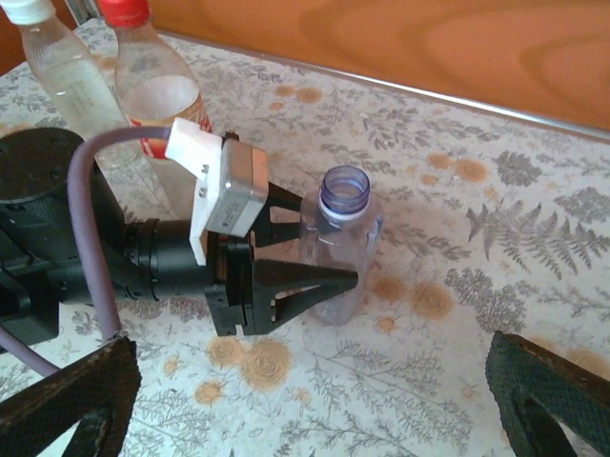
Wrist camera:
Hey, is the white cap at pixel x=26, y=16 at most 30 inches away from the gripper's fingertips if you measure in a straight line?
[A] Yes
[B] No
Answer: [A] Yes
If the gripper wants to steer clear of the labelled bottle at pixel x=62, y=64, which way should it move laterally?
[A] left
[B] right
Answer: [B] right
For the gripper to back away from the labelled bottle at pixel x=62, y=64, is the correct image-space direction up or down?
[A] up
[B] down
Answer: [B] down
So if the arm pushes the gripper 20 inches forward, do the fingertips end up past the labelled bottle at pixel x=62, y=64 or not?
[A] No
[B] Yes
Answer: [B] Yes
